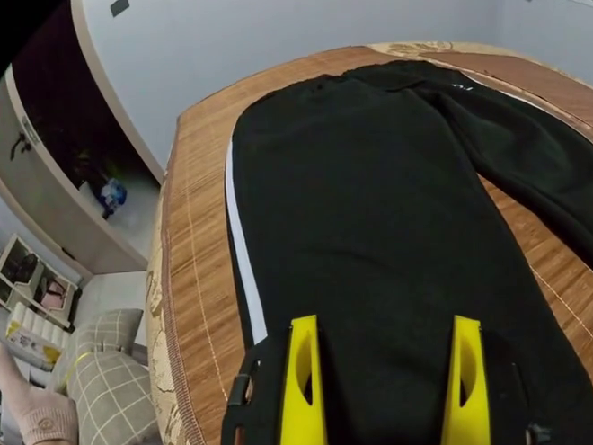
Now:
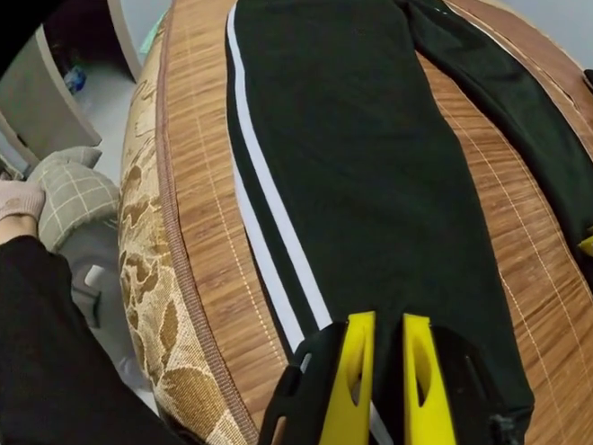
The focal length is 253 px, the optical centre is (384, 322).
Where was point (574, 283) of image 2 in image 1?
out of view
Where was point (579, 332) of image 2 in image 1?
out of view
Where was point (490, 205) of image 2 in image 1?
out of view
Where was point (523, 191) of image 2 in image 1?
out of view
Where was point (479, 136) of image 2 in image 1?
out of view
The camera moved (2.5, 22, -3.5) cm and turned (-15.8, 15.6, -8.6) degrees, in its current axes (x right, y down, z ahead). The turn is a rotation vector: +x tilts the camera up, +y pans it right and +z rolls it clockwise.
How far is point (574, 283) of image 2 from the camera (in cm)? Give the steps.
Same point in image 1: out of view, so can't triangulate
Depth ≈ 29.2 cm
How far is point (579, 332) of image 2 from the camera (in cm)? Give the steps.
Same point in image 1: out of view, so can't triangulate
Depth ≈ 28.2 cm
